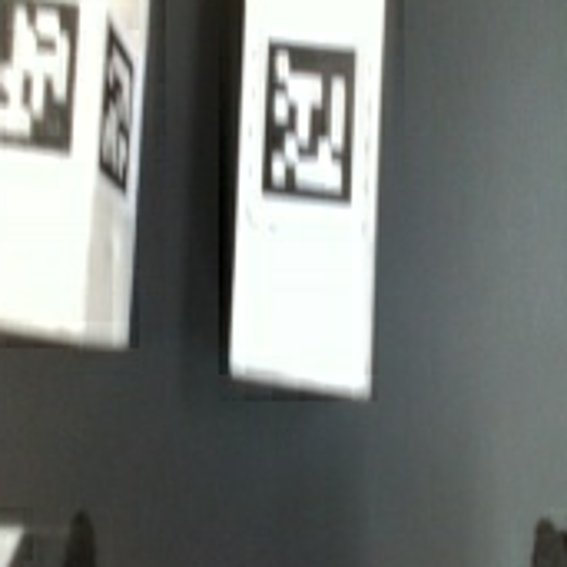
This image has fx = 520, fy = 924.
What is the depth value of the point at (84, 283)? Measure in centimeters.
11.6 centimeters.

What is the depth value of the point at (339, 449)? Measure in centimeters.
14.2 centimeters.

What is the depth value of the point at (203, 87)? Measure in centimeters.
14.6 centimeters.

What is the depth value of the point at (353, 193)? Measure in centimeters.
11.4 centimeters.

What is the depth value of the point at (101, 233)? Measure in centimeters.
12.2 centimeters.

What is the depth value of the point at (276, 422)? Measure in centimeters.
14.2 centimeters.

